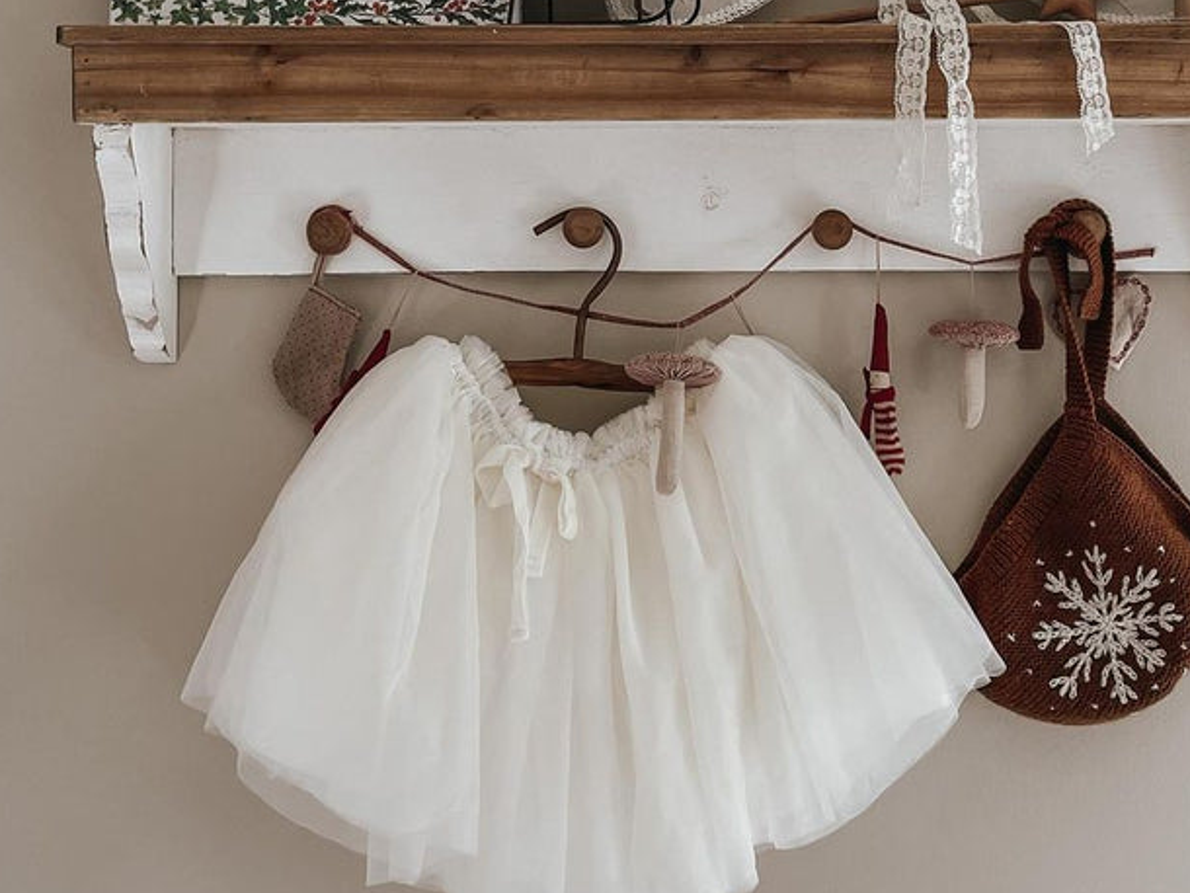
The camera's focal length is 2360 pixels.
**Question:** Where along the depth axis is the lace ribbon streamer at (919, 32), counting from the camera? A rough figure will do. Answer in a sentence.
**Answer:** It's roughly 1.4 metres from the lens.

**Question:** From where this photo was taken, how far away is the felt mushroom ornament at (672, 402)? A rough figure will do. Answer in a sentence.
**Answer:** I'd estimate 1.4 metres.

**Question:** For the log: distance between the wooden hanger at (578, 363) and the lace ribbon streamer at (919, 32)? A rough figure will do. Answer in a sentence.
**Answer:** I'd say 0.3 metres.

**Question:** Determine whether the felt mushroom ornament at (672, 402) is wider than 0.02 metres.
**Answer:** Yes

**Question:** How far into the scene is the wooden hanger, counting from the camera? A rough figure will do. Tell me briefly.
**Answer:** Maybe 1.4 metres.

